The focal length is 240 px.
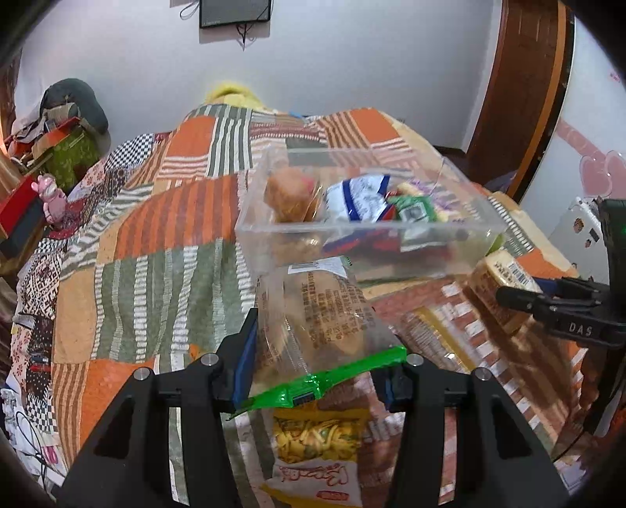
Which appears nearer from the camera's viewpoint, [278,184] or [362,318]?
[362,318]

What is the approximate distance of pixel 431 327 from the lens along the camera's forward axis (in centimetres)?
15.5

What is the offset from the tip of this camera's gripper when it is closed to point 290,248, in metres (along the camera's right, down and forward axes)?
(-0.019, -0.038, 0.067)

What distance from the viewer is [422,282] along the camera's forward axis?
22.5 cm

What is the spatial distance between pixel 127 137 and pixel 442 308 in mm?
1824

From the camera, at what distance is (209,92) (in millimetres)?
1127

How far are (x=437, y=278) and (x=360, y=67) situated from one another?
1643mm

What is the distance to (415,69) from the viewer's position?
1294 mm

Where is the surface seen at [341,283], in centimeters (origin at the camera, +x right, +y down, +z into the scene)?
(1.3, 1.4, 11.1)

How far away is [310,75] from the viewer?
1233 millimetres

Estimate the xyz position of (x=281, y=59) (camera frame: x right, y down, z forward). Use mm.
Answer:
(-197, -1179, 1102)

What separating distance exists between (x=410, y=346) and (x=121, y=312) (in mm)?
287

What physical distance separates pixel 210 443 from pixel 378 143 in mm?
685

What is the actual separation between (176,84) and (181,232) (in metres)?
1.41

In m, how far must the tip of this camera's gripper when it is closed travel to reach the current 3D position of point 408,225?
0.11

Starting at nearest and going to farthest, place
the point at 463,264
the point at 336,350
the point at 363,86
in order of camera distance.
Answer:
the point at 336,350 < the point at 463,264 < the point at 363,86

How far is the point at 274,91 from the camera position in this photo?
4.145ft

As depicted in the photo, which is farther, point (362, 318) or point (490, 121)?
point (490, 121)

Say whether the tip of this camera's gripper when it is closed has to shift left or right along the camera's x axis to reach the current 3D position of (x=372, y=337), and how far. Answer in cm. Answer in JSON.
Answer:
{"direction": "right", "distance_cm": 2.3}

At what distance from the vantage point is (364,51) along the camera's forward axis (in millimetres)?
1150

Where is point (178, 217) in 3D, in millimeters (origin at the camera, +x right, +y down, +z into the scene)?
(-169, -45, 267)

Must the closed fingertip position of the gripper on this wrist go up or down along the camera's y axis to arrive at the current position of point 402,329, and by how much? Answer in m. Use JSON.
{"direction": "down", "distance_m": 0.027}

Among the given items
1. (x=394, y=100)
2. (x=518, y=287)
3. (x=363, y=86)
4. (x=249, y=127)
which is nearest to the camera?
(x=518, y=287)

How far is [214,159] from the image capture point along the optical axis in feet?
1.65

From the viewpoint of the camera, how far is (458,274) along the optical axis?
235mm

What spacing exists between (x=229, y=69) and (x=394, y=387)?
160.2 centimetres

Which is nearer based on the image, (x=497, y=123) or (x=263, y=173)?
(x=263, y=173)
